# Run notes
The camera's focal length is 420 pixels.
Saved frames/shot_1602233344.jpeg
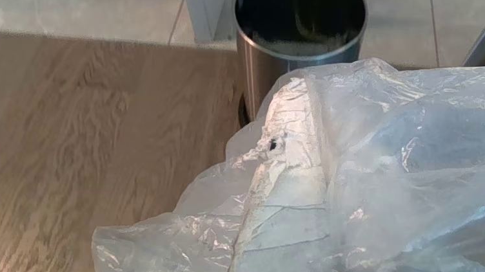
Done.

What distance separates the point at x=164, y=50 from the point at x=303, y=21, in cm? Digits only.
38.2

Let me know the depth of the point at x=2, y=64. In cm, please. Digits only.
100.3

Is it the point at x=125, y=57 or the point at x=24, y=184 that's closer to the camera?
point at x=24, y=184

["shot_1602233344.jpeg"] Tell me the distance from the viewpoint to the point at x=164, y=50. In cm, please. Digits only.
98.2

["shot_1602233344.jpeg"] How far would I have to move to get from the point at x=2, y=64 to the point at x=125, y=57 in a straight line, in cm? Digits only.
28.3

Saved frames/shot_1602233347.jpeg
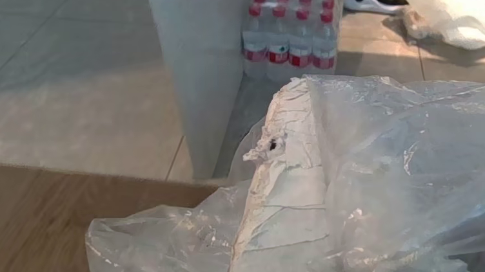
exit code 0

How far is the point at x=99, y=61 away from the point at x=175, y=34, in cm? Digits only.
69.9

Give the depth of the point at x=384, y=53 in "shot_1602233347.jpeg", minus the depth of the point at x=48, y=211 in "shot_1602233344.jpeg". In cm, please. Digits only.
43.0

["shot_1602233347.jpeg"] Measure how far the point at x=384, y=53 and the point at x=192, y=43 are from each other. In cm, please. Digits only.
74.2

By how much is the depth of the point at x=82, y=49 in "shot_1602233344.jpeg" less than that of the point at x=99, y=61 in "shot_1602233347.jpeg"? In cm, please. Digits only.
28.9

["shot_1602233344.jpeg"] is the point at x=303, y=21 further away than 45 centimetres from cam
yes

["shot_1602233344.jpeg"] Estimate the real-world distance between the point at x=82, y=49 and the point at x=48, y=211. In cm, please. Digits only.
39.3

